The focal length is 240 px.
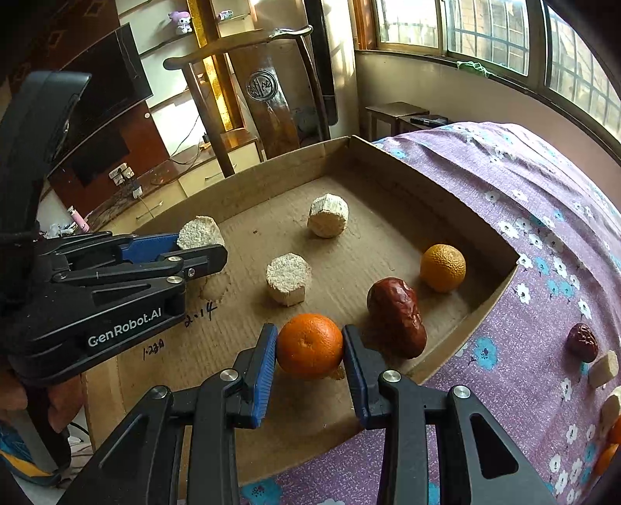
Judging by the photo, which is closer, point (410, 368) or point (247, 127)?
point (410, 368)

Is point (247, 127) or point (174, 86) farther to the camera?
point (247, 127)

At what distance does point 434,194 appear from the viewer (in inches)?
6.58

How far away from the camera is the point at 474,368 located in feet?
0.385

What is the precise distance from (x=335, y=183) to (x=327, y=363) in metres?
0.181

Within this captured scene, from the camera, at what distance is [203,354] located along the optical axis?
0.454 ft

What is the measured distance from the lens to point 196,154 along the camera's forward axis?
4.775ft

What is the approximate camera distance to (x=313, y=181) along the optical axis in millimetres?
233

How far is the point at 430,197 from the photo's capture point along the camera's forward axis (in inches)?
6.79

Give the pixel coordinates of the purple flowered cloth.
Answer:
(543,217)

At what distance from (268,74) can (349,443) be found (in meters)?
0.799

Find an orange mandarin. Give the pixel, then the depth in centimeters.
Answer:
(309, 346), 10.1 centimeters

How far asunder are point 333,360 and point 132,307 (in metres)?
0.086

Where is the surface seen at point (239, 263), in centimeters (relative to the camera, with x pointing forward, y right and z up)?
(17.9, -5.2, 0.4)

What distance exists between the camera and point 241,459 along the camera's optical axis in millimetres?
99

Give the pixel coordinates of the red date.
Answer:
[396,317]

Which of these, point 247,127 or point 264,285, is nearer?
point 264,285

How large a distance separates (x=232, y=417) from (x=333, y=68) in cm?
184.4

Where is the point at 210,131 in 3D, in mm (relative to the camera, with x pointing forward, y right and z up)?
(526, -260, 368)

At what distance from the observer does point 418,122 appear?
3.256ft
